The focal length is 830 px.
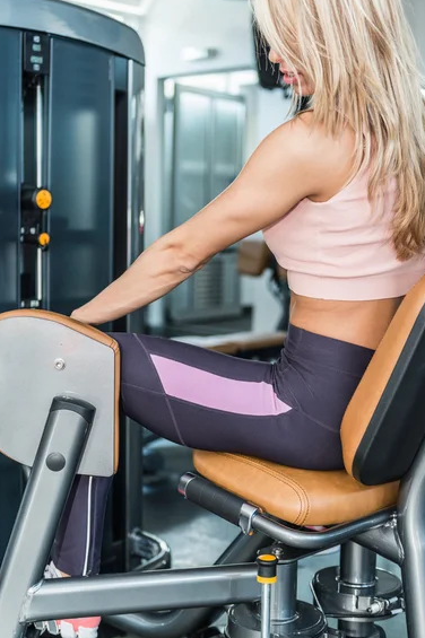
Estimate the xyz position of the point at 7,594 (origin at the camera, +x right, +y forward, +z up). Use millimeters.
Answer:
(-328, 1324, -441)

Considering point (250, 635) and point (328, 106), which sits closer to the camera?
point (328, 106)

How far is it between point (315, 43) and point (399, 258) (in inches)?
14.2

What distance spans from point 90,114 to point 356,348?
1.10 meters

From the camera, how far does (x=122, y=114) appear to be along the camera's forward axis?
2.24 metres

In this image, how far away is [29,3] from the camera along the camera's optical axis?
1.93 meters

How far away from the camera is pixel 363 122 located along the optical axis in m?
1.26

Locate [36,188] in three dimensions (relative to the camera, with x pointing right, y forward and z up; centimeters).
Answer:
(-43, 202, 32)

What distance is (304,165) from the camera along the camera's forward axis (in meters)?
1.25

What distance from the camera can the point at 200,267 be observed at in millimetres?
1376

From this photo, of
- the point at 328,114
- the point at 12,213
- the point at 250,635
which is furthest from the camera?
the point at 12,213

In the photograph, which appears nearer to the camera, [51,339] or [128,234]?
[51,339]

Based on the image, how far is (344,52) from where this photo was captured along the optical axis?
4.09 ft

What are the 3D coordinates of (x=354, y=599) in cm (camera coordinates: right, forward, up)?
(30, 176, -59)

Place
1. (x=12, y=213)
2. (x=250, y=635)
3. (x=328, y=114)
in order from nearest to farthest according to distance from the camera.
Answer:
(x=328, y=114) < (x=250, y=635) < (x=12, y=213)

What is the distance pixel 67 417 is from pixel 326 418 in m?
0.42

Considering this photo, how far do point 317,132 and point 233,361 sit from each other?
15.6 inches

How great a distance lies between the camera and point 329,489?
130cm

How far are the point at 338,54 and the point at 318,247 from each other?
29 centimetres

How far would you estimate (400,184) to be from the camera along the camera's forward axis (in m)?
1.29

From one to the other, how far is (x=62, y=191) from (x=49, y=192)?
0.05 metres

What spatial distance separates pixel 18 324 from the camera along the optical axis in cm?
134

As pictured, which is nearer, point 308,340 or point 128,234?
point 308,340
